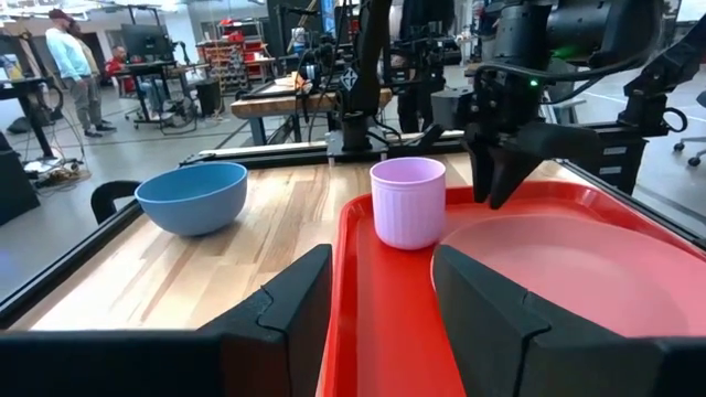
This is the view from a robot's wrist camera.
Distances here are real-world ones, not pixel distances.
Question: distance from the point at x=375, y=242 to the point at x=349, y=200? Reply in plain English.
Answer: Taking depth into account, the point at x=375, y=242 and the point at x=349, y=200 are 14.7 centimeters apart.

Question: Could you check which is nearer to the camera, the point at x=467, y=106 or the point at x=621, y=45? Reply in plain English.
Answer: Comparing how far the point at x=467, y=106 and the point at x=621, y=45 are from the camera, the nearer is the point at x=621, y=45.

Question: Which has the larger distance to the camera, the point at x=602, y=250 or the point at x=237, y=44? Reply in plain English.
Answer: Of the point at x=602, y=250 and the point at x=237, y=44, the more distant from the viewpoint is the point at x=237, y=44.

Question: Work out whether the point at x=70, y=45 or the point at x=375, y=242 is the more distant one. Reply in plain English.
Answer: Measured from the camera, the farther of the point at x=70, y=45 and the point at x=375, y=242 is the point at x=70, y=45.

Question: Distance from the point at x=237, y=44 to the point at x=70, y=45? Reply in plain English.
Answer: Straight-line distance, the point at x=70, y=45 to the point at x=237, y=44: 179.8 centimeters.

Question: If I'm looking through this camera, how far away is the point at x=349, y=200? Reply in plain English.
Answer: The distance between the lens and the point at x=349, y=200 is 58.2 centimeters.

Question: If you stretched a string from the point at x=621, y=45 straight to the point at x=467, y=106, how long would it be? Reply in plain English.
Answer: The segment joining the point at x=621, y=45 and the point at x=467, y=106 has a length of 12.9 centimeters.

